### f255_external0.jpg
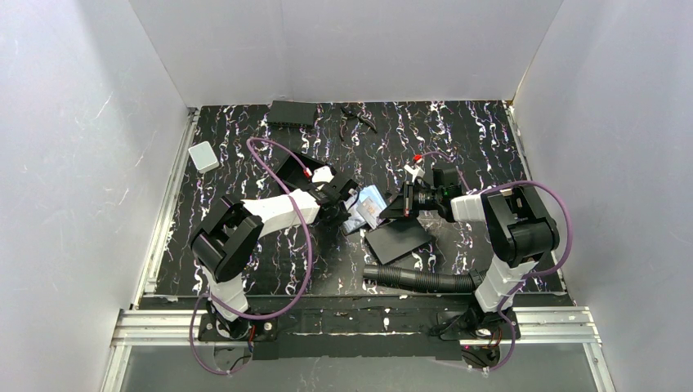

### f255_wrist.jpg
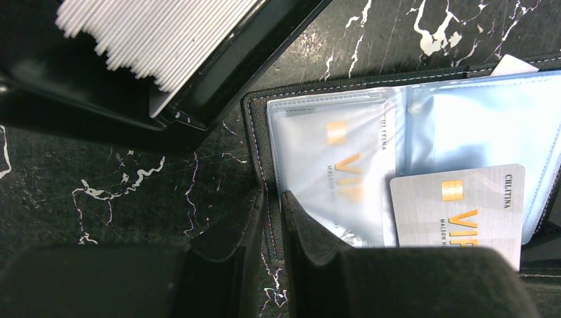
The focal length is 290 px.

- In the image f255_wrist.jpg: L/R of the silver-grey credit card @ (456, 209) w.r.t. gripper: right
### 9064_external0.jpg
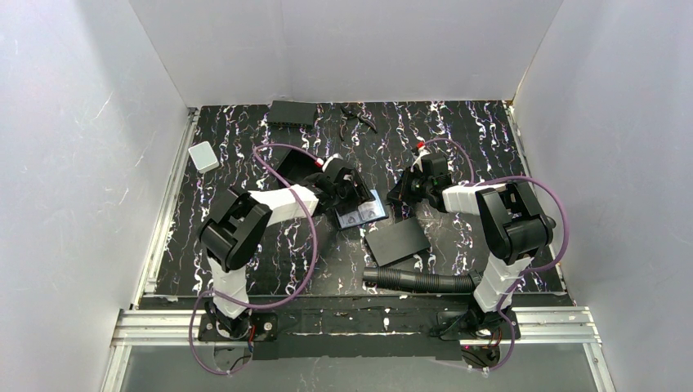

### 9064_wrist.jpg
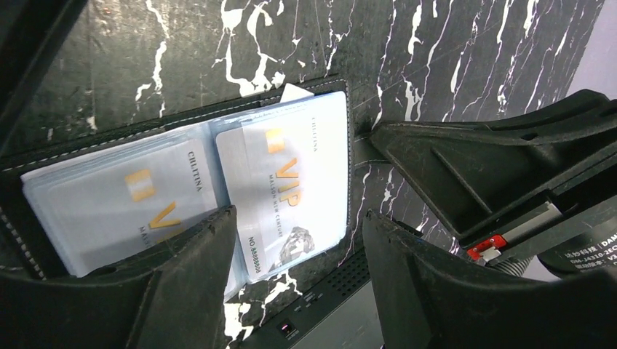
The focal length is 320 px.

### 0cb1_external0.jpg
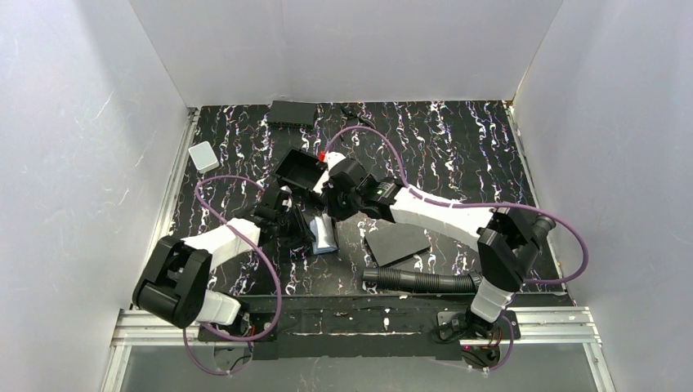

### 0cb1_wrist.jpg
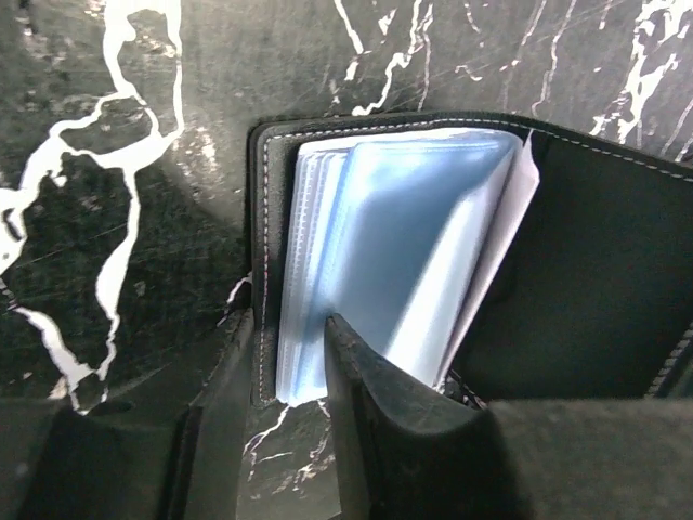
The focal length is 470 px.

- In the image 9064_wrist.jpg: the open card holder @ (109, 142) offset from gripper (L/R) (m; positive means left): 0.07
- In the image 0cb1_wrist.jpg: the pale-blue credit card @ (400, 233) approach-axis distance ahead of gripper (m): 0.02
